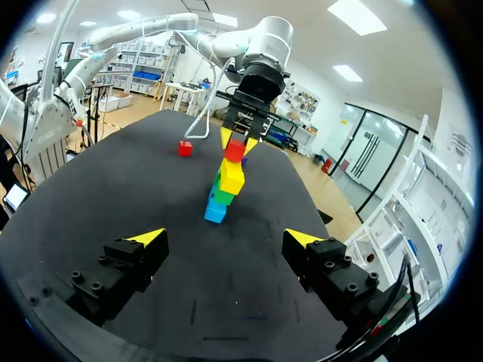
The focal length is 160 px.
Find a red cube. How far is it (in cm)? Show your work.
Pixel: (235, 148)
Edge pixels: (231, 160), (238, 141)
Span in pixels = √((238 − 231)² + (160 − 141)²) = 20 px
Actual span ≈ 3.6 cm
Distance from the camera = focal length × actual span / span in pixels = 160 × 3.6 / 20 = 28.8 cm
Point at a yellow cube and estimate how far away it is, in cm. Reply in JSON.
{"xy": [232, 182], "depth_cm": 25.0}
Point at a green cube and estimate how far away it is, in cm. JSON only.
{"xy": [223, 197], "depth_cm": 26.8}
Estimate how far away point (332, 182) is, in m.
3.641
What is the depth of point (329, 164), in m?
4.001
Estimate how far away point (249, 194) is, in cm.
38.9
